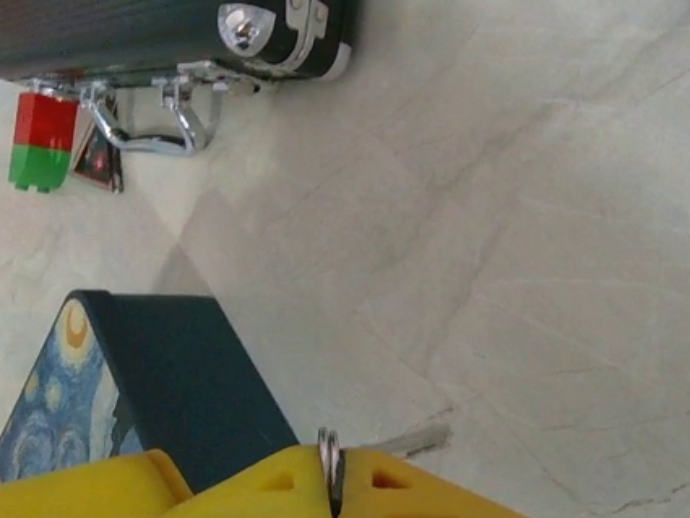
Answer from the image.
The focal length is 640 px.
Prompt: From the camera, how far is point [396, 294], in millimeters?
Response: 255

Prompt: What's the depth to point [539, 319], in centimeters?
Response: 21.4

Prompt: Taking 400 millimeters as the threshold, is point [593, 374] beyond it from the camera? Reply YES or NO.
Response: NO

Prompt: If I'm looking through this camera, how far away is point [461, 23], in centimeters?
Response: 24.1

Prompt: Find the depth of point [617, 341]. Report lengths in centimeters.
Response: 19.7

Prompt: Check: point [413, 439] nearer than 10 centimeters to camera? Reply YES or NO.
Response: NO

